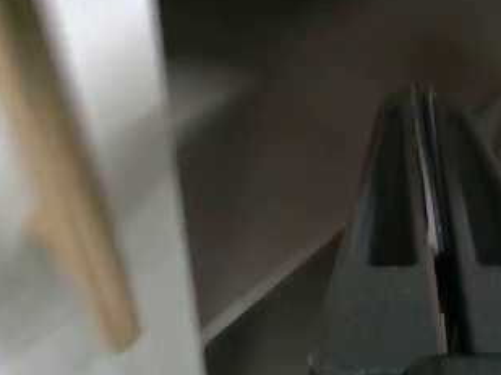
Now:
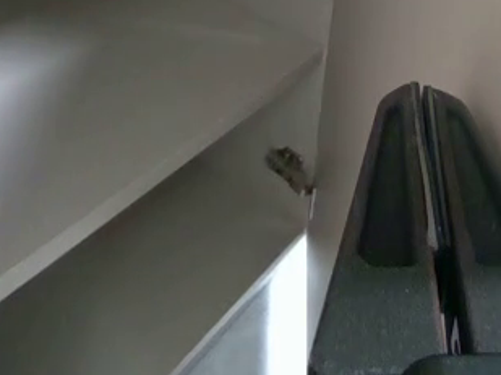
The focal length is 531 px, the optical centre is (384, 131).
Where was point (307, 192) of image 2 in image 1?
hidden
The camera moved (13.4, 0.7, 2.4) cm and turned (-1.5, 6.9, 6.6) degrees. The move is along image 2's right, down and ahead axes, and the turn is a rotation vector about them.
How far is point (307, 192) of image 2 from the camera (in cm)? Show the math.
In image 1: hidden, so can't triangulate
Depth ≈ 61.5 cm
